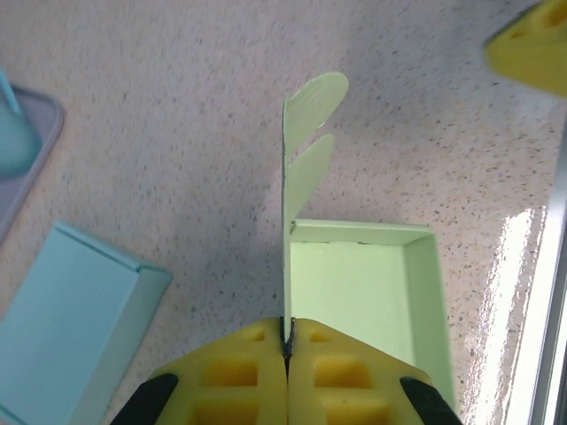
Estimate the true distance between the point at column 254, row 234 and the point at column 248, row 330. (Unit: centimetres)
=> roughly 23 cm
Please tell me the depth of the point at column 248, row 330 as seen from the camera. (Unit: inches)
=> roughly 3 in
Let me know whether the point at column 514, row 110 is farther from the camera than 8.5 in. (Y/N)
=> Y
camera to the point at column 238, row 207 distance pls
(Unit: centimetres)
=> roughly 32 cm
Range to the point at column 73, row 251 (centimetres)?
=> roughly 29 cm
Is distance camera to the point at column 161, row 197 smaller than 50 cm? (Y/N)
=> Y
